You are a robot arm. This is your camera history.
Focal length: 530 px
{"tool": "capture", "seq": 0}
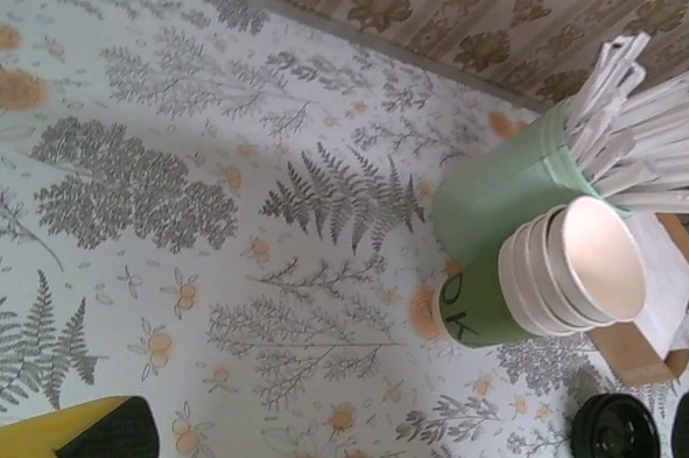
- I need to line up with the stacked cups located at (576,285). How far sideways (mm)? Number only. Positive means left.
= -104
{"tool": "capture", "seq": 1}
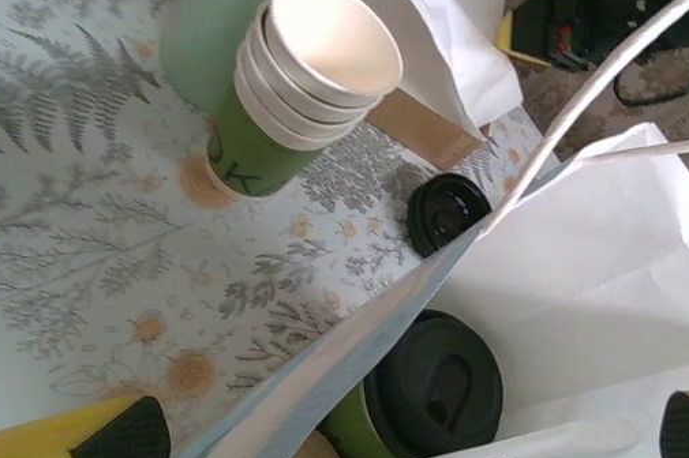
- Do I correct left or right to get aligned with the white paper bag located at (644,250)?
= right
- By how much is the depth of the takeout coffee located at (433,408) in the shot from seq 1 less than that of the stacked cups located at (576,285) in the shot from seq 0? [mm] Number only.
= 55
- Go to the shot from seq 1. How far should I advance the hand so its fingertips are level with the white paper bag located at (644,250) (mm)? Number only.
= 142
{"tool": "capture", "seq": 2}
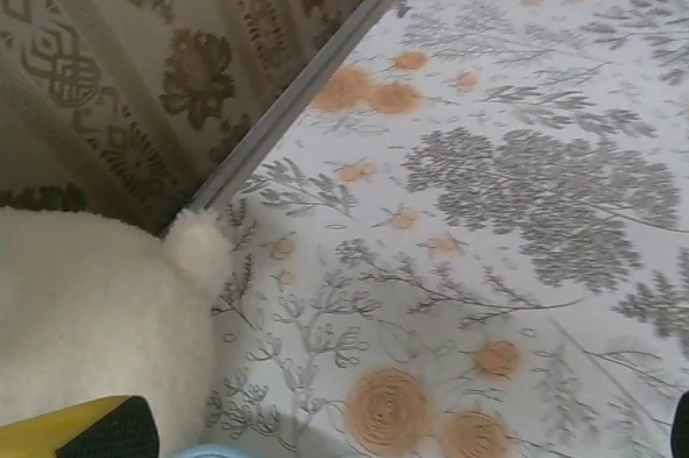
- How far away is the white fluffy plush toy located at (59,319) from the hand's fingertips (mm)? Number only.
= 141
